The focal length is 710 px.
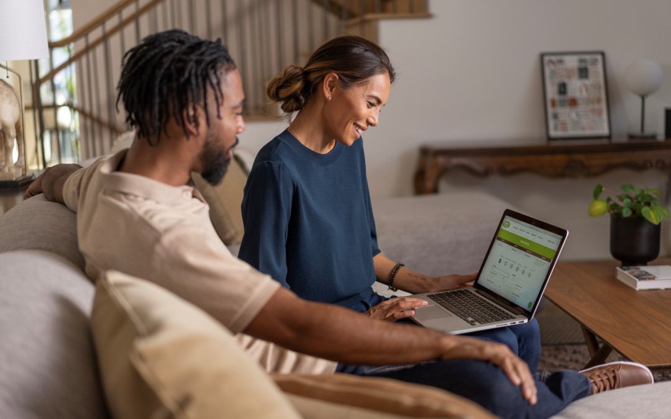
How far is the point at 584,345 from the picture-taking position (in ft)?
9.68

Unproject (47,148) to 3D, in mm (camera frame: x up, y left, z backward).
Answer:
(602, 2849, -6984)

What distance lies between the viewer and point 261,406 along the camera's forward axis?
811 millimetres

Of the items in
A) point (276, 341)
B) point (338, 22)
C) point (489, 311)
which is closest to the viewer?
point (276, 341)

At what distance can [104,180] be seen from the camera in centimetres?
115

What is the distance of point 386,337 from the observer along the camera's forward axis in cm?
115

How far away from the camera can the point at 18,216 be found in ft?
4.84

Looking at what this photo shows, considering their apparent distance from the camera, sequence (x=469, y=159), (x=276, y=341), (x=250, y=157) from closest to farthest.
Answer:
(x=276, y=341) → (x=250, y=157) → (x=469, y=159)

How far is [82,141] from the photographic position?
5609mm

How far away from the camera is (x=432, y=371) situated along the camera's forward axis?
1222 millimetres

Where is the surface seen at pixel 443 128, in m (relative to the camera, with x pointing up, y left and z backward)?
(0.52, -0.69, -4.55)

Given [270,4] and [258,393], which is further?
[270,4]

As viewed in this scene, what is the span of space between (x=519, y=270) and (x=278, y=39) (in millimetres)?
3914

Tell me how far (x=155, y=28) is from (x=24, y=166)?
121 inches

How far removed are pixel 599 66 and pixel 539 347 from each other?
326 cm

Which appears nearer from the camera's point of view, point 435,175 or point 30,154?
point 435,175

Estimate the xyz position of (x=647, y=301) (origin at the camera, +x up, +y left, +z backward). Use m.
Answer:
(-0.28, -0.94, -2.13)

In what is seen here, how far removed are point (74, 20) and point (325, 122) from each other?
190 inches

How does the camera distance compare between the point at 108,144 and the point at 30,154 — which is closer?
the point at 108,144

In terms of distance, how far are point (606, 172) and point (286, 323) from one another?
12.4 ft

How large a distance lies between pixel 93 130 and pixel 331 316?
184 inches

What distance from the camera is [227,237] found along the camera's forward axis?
2953 millimetres

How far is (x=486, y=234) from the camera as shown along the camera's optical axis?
323cm
